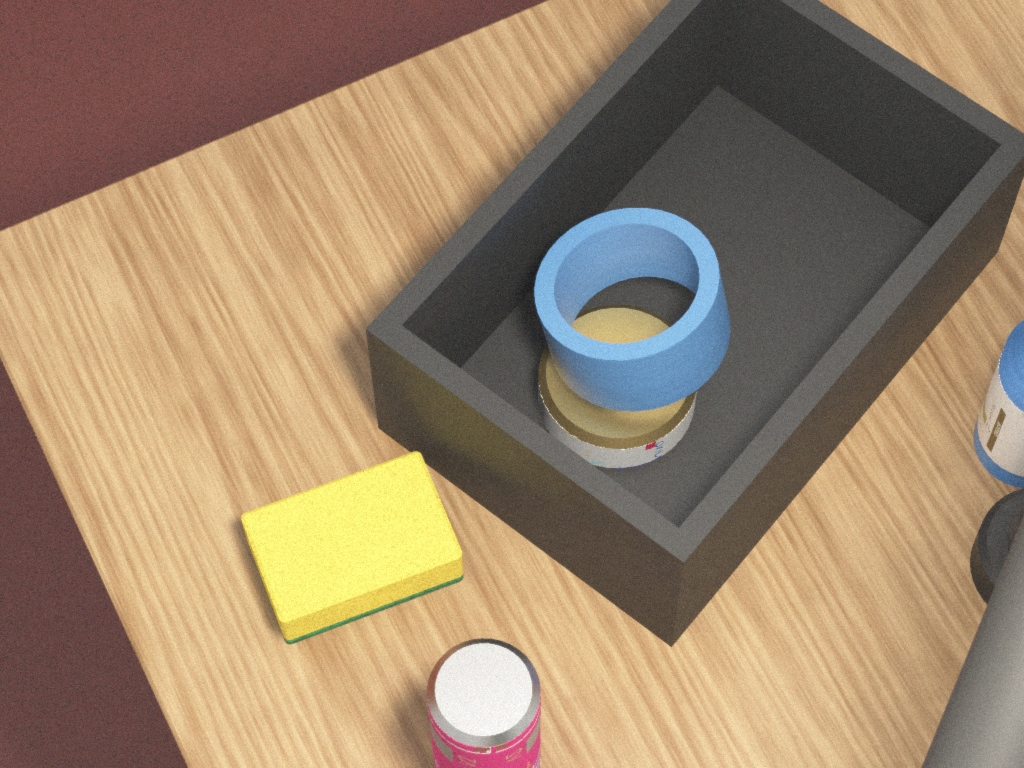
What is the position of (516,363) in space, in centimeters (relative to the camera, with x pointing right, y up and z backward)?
(0.2, 1.1, -141.8)

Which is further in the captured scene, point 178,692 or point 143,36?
point 143,36

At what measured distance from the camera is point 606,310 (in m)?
1.392

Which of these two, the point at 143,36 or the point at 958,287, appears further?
the point at 143,36

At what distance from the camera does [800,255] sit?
1.446m

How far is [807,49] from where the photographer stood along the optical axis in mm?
1398

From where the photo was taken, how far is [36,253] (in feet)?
4.766

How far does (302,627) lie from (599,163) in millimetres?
297

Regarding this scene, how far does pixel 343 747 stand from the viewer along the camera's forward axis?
1.328 m

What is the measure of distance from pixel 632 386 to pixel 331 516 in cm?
17.0

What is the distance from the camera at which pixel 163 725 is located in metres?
2.048

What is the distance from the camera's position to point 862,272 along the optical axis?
1.441 metres

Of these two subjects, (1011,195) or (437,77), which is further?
(437,77)

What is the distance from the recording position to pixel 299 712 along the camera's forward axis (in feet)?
4.384

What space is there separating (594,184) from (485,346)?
0.350ft

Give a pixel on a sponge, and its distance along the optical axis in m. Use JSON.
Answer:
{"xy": [353, 547], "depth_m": 1.336}

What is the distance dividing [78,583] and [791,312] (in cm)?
86.3

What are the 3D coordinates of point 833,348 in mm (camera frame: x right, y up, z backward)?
(160, 18, -1290)
